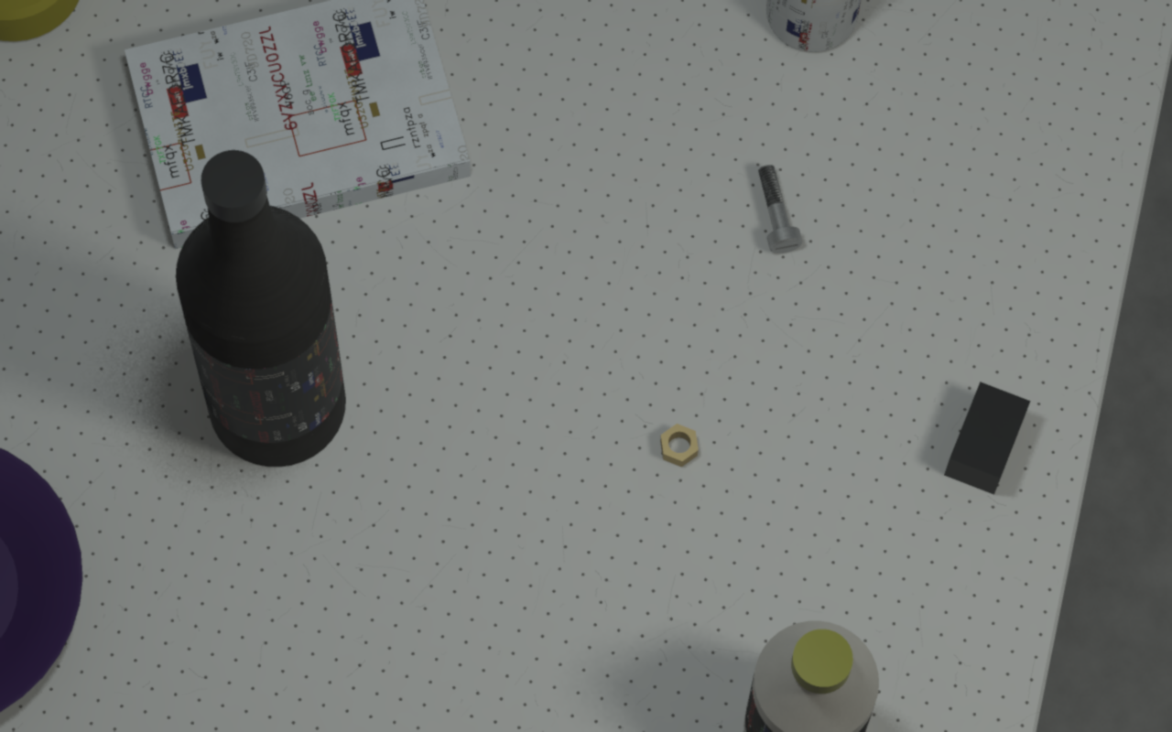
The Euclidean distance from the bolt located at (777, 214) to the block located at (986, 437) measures 0.18 m.
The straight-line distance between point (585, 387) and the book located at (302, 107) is 0.23 m.
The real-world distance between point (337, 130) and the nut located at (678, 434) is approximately 0.26 m.
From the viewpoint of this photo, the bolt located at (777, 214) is 1.93 m away.
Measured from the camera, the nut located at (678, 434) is 1.89 m away.
